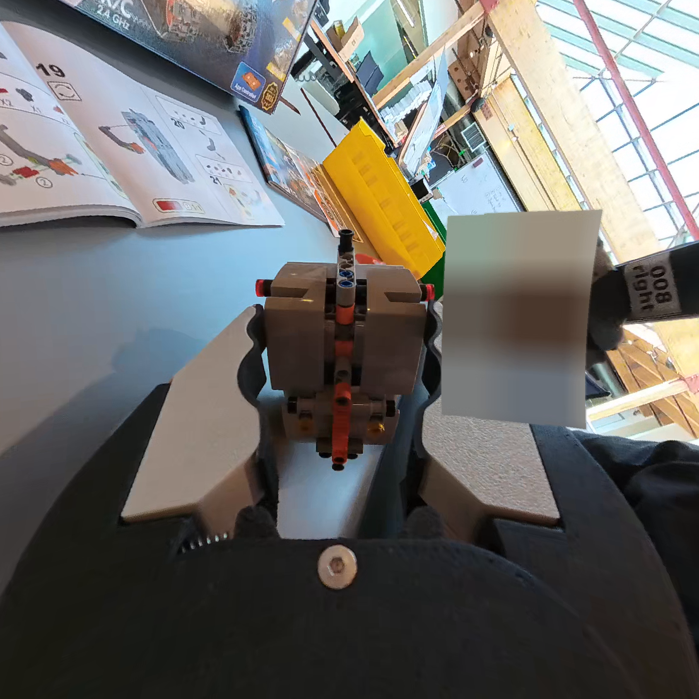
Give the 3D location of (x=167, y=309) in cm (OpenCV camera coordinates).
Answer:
(-9.8, -2.2, 17.7)

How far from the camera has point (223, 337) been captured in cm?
10.9

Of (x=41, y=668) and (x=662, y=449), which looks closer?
(x=41, y=668)

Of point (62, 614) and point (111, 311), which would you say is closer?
point (62, 614)

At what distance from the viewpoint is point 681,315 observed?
8.07 inches

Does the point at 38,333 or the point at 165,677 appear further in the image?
the point at 38,333

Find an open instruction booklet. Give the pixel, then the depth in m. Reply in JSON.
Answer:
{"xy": [79, 143], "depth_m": 0.156}

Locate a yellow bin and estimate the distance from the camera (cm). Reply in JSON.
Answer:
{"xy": [384, 199], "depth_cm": 59.1}

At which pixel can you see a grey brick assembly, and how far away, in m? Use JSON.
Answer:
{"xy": [302, 341], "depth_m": 0.136}

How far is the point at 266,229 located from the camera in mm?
310

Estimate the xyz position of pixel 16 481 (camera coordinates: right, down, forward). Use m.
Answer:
(-0.102, 0.040, 0.104)

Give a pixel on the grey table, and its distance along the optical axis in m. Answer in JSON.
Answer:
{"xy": [79, 324], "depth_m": 0.138}

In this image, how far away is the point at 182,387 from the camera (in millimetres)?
89

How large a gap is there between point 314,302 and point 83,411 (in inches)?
3.78

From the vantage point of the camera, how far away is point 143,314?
16.4 cm

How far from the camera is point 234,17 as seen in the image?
28.0cm

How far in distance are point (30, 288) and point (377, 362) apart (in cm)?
14.0

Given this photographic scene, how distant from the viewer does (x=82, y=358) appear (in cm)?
13.3

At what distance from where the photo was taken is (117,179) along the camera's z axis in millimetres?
183

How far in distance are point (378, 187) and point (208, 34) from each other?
361mm

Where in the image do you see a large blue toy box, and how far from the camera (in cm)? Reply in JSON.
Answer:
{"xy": [191, 1], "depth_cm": 24.2}

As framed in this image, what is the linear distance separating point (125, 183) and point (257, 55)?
255 mm
